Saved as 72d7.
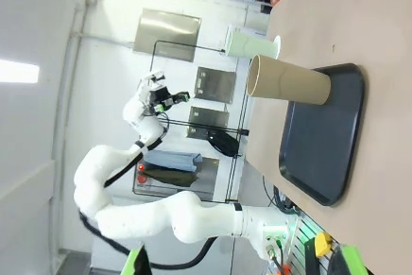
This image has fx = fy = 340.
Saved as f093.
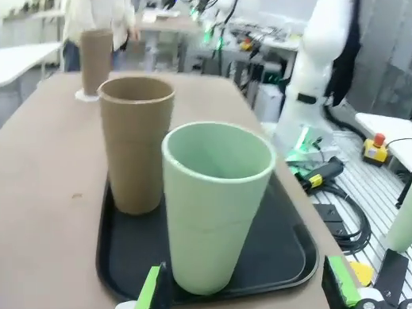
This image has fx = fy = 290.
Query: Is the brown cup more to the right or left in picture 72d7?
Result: right
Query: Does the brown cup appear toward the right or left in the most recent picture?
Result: left
